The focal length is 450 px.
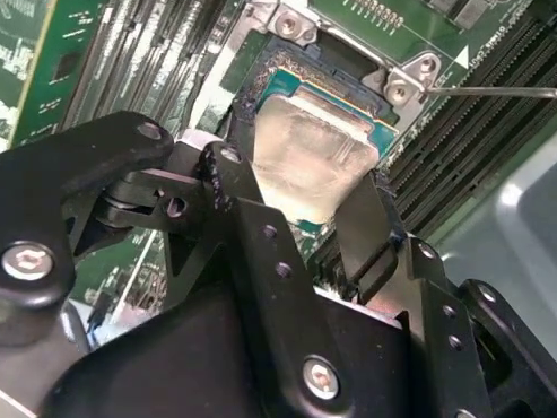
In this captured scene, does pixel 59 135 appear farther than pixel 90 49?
No

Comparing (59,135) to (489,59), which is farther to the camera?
(489,59)

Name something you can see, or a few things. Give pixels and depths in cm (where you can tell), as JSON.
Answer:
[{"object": "cpu", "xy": [313, 144], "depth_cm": 14.3}, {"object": "thin locking lever", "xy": [548, 89]}]

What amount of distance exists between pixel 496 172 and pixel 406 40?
7.1cm

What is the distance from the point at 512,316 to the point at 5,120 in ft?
0.60

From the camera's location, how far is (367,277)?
0.419 ft

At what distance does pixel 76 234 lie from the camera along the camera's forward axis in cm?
8.9

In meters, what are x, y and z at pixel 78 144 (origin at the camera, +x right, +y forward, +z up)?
(-0.039, 0.087, 0.013)

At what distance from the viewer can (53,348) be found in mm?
62

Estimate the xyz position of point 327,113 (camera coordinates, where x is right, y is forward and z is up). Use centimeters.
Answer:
(1.5, 13.9, 3.0)

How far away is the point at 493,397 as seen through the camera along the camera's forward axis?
9.8 centimetres

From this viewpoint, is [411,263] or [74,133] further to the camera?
[411,263]

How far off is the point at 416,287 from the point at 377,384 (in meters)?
0.03

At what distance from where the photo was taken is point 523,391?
9.4 cm

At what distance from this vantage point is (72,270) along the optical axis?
0.06m

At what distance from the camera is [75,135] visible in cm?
8.9

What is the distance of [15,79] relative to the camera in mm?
160

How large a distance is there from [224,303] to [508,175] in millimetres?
157
